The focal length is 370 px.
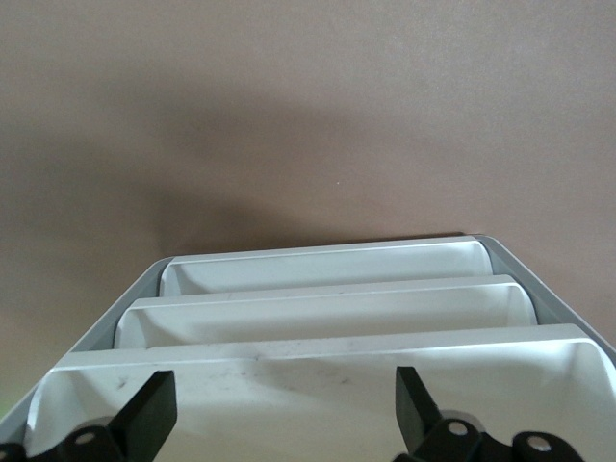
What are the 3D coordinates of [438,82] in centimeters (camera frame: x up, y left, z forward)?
(10.8, -9.0, 26.2)

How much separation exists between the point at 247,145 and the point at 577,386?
0.25m

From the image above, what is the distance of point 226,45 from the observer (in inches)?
10.12

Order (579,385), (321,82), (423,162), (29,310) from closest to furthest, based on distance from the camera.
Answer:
(579,385) < (321,82) < (423,162) < (29,310)

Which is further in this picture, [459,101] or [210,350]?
[459,101]

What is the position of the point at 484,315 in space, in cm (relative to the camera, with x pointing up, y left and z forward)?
(-4.9, -10.7, 22.8)

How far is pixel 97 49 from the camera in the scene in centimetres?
26.0

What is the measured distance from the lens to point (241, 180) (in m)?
0.30

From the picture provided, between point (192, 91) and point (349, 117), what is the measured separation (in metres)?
0.12

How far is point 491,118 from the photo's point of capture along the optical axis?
271 millimetres

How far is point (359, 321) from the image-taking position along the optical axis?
23.6cm

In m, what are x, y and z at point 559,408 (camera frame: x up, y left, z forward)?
(-0.080, -0.115, 0.171)

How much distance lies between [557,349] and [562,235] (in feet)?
0.60

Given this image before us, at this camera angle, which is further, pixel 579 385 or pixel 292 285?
pixel 292 285

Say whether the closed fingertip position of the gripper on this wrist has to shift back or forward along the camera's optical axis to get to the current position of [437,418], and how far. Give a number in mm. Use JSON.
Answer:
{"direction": "back", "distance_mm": 51}

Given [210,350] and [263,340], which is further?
[263,340]

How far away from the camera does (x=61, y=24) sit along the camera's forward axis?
25.4 cm

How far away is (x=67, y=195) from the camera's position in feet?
1.00

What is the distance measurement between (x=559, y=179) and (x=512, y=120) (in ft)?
0.21

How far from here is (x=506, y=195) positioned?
29.3 centimetres

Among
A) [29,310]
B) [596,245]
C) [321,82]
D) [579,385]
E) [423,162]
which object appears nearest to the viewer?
[579,385]

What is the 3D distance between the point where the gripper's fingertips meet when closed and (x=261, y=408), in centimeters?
3.0

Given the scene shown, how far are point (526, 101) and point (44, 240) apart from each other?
40.2 centimetres

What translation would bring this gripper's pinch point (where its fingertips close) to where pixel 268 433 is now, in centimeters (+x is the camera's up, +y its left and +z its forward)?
(-3.7, 1.1, 2.2)

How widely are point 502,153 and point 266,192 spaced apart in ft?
0.60

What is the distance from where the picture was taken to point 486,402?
0.564ft

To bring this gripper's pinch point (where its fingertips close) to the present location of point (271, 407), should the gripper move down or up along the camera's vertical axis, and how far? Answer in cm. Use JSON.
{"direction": "down", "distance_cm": 2.1}
